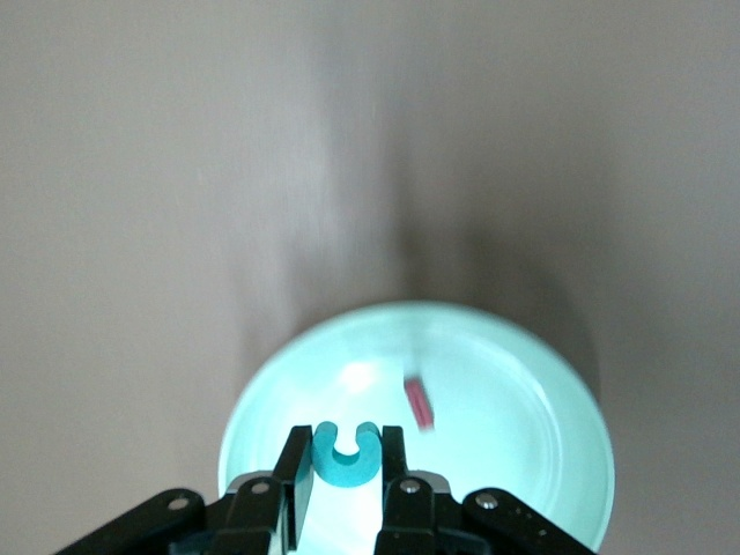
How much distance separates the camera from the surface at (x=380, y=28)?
The surface at (x=380, y=28) appears at a camera distance of 8in.
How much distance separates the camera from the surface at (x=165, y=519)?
The surface at (x=165, y=519) appears at a camera distance of 4in.
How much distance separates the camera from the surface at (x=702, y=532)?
The surface at (x=702, y=532) appears at a camera distance of 10in.
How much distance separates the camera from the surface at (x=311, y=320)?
The surface at (x=311, y=320) appears at a camera distance of 9in.
